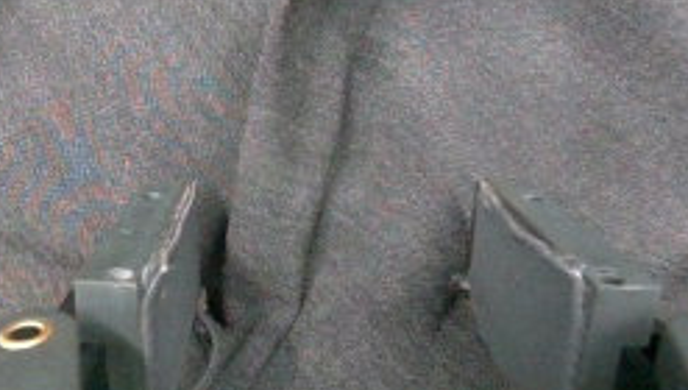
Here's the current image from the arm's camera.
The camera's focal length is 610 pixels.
The spot at pixel (238, 349) or the cloth near (112, 20): which one is nearer the camera? Not visible? Then just say NOT_FOUND. Answer: The spot at pixel (238, 349)
What distance separates the spot at pixel (288, 188) from the camera? Answer: 4.6 in
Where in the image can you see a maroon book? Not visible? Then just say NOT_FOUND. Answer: NOT_FOUND
Estimate the camera's range to the spot at pixel (541, 349). Answer: 3.3 in
